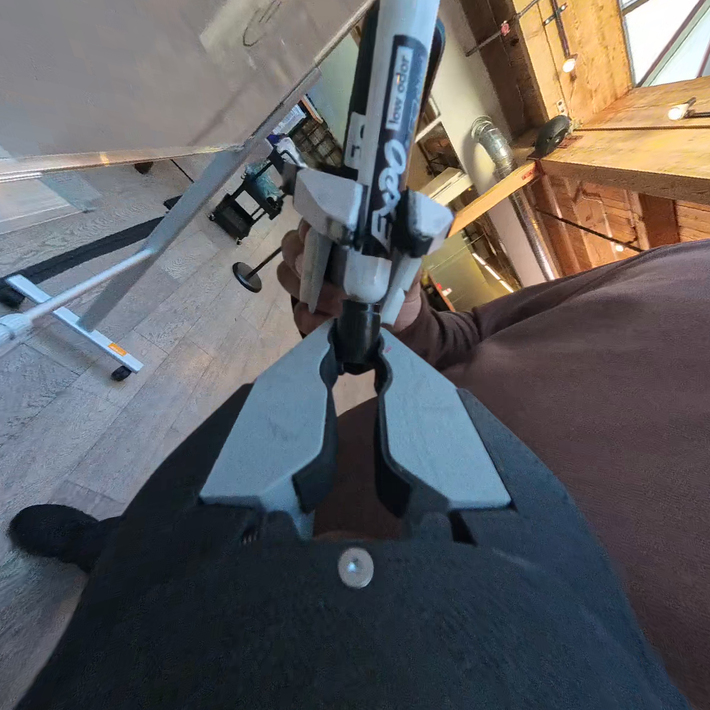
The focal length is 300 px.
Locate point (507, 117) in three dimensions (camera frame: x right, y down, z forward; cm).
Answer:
(235.6, -366.0, 467.7)

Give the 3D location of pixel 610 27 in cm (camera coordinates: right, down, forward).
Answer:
(276.5, -354.6, 328.0)

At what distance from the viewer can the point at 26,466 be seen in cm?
79.8

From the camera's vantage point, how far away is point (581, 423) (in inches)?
8.28

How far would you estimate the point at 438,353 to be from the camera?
357 mm

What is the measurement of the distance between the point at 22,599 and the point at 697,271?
127.6 cm

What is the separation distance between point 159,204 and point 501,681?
2.294 meters

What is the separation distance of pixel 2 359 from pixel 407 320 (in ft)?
3.927

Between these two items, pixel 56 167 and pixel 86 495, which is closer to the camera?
pixel 56 167

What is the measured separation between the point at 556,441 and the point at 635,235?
17.373ft

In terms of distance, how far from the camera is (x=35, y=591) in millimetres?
703

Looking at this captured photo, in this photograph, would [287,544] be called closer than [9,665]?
Yes

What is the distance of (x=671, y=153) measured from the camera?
2.448 metres

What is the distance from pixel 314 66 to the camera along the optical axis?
0.648 metres

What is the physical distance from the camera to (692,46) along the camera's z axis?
123.40 inches

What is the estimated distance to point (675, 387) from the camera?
19.7 cm

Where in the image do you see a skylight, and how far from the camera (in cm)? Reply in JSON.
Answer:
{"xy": [669, 29], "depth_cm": 318.4}

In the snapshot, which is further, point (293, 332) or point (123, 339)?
point (293, 332)
